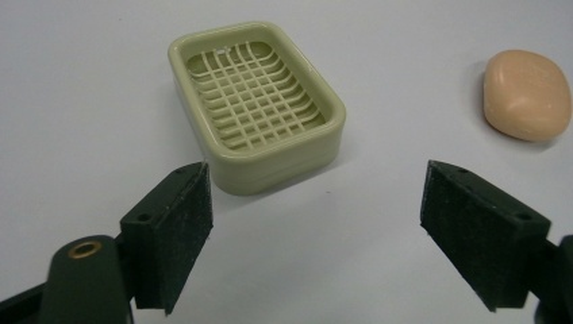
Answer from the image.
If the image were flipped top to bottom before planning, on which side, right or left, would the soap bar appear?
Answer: Right.
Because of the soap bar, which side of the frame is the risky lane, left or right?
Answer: Right.
